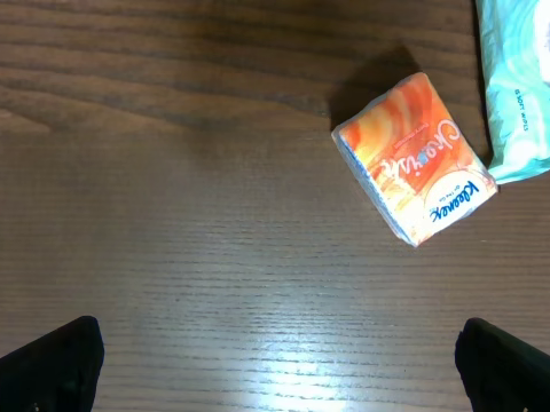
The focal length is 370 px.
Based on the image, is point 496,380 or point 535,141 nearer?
point 496,380

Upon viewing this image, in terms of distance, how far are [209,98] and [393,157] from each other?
10.3cm

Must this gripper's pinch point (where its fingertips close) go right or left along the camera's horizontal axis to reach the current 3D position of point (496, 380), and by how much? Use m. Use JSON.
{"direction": "right", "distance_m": 0.047}

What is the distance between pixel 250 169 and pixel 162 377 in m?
0.137

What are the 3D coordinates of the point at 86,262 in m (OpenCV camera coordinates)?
(-0.110, 0.033, 0.217)

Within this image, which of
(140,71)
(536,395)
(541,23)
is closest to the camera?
(536,395)

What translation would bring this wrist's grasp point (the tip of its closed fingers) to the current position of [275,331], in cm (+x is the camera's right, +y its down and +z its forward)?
(0.0, 4.1, 12.8)

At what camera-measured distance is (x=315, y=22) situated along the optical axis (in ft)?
0.655

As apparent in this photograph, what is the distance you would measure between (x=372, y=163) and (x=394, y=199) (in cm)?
2.2

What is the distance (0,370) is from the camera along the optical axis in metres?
0.066

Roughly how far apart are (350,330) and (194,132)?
0.485ft

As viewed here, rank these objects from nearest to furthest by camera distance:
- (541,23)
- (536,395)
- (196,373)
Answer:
(536,395), (541,23), (196,373)

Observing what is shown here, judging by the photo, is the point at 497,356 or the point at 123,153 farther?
the point at 123,153

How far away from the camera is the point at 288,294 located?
0.221 m

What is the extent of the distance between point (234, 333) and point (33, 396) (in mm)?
159

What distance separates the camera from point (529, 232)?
0.713ft

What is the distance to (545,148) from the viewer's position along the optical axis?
184 mm

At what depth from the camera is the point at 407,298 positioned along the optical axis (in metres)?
0.222

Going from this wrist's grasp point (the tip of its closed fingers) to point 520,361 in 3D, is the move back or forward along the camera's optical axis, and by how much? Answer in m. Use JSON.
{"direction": "back", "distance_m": 0.025}

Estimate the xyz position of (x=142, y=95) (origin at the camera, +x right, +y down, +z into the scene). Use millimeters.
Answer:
(-72, -60, 204)

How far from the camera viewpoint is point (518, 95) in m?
0.182

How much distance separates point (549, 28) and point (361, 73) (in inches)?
3.43

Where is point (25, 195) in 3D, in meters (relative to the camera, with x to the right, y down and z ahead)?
(-0.141, -0.006, 0.211)

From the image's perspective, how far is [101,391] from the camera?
22.8 centimetres

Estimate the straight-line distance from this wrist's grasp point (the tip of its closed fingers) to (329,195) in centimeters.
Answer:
12.8

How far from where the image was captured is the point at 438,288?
0.726 ft

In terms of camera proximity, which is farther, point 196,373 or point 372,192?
point 196,373
